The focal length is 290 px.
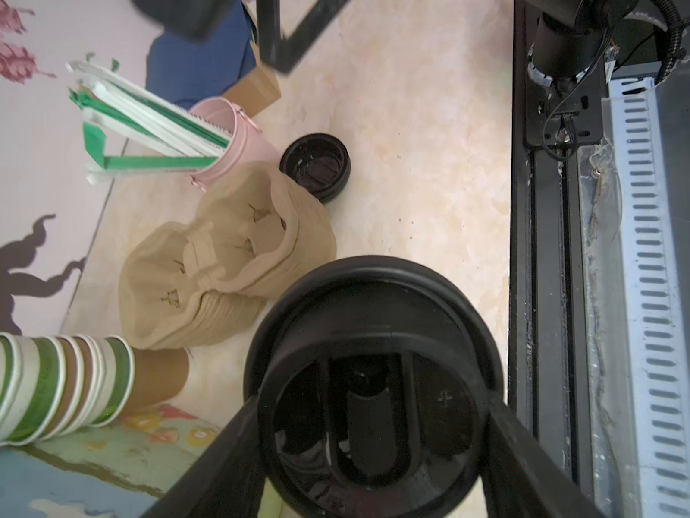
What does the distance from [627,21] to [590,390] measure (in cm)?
37.0

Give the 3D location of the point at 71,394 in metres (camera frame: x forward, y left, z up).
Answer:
(0.289, 0.246, -0.114)

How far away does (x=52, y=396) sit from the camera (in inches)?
10.97

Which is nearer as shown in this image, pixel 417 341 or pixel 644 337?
pixel 417 341

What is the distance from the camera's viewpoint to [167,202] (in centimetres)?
52.3

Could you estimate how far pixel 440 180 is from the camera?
13.29 inches

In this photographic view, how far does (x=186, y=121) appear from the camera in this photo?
1.155 feet

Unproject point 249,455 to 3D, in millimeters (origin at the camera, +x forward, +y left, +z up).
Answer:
(80, 25, -48)

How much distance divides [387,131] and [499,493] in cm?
37.8

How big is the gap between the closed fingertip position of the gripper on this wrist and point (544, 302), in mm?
256

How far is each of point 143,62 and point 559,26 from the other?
2.674 ft

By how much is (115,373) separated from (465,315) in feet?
1.216

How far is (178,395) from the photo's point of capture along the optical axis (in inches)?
16.48

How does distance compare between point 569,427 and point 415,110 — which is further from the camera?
point 415,110

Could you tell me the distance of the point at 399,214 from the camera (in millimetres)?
349

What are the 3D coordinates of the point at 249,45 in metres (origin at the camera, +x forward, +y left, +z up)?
(0.468, 0.153, 0.322)

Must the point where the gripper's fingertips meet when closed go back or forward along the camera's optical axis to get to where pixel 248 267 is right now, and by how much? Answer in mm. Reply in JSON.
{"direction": "forward", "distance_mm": 167}

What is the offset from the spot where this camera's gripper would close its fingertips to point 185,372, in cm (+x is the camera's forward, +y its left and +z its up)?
(30.8, 21.4, -9.1)

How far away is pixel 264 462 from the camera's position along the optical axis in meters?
0.087

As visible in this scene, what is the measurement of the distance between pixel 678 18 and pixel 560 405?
0.379m

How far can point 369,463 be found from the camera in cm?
8.0

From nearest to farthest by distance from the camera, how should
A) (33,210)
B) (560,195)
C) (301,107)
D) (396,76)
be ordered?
(560,195) → (396,76) → (301,107) → (33,210)

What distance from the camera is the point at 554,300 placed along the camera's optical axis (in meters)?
0.266

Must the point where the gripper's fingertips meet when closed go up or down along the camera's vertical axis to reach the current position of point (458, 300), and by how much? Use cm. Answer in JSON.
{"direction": "up", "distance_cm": 3.5}

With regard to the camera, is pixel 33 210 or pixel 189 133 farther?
pixel 33 210

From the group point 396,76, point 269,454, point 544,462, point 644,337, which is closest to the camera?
point 544,462

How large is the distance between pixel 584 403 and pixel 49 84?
2.975 ft
